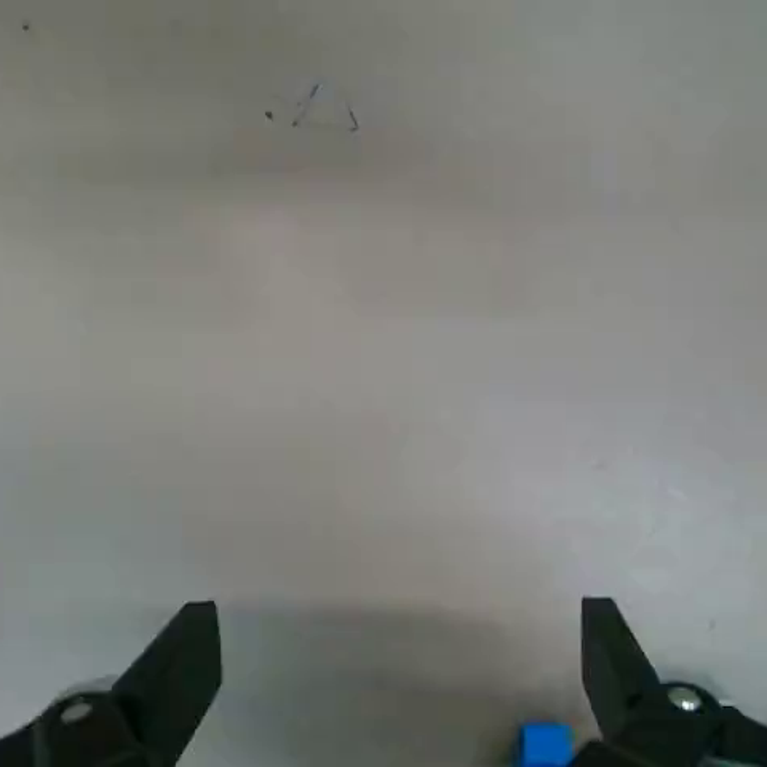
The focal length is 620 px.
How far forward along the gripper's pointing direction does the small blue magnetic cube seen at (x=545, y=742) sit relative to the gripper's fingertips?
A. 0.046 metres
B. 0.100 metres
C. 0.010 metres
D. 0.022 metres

B

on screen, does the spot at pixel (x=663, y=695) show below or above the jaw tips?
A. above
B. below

B

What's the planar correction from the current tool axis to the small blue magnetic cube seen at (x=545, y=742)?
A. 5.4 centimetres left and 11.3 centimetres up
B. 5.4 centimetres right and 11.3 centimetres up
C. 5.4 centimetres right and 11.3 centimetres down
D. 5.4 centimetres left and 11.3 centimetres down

C

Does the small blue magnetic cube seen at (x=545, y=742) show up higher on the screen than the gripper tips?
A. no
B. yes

A

